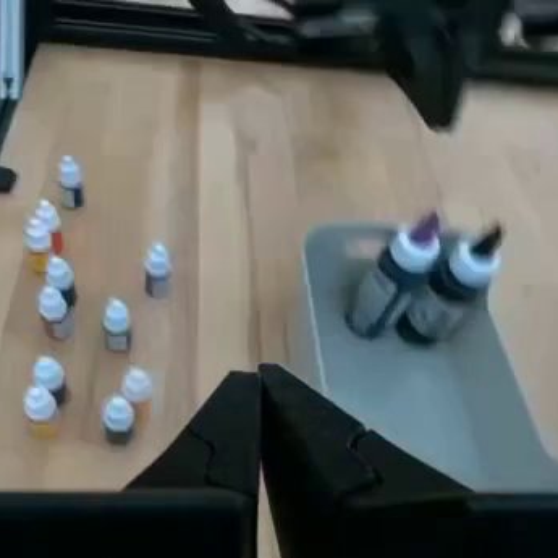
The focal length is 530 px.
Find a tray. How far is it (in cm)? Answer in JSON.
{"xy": [435, 397], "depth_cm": 37.7}
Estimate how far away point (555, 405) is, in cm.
38.6
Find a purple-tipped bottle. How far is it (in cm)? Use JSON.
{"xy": [388, 283], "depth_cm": 34.6}
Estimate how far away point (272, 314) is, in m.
0.408
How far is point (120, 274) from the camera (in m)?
0.416
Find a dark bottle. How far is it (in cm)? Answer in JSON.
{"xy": [460, 277], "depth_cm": 33.5}
